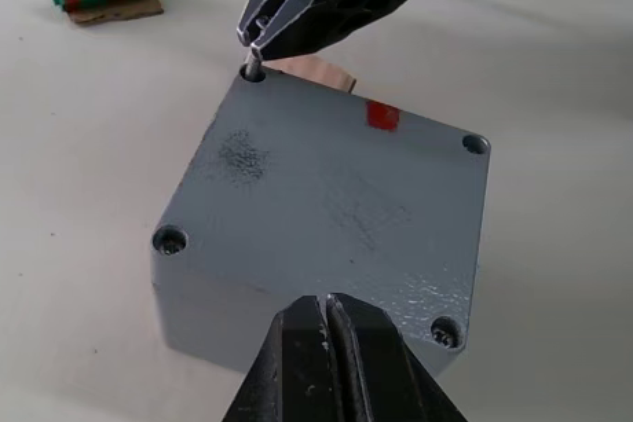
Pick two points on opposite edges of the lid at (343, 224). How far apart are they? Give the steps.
Actual size ~ 7.6 cm
Opposite edges: (184, 175), (475, 265)
Size in the image = sqrt((475 - 184)**2 + (265 - 175)**2) = 305 px
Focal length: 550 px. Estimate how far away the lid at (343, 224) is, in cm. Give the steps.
Distance from the camera = focal length * actual size / size in the image = 550 * 7.6 / 305 = 13.7 cm
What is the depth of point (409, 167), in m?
0.149
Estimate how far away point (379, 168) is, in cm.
14.7
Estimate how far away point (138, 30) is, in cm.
24.5
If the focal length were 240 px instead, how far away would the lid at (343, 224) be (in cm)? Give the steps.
Distance from the camera = focal length * actual size / size in the image = 240 * 7.6 / 305 = 6.0 cm
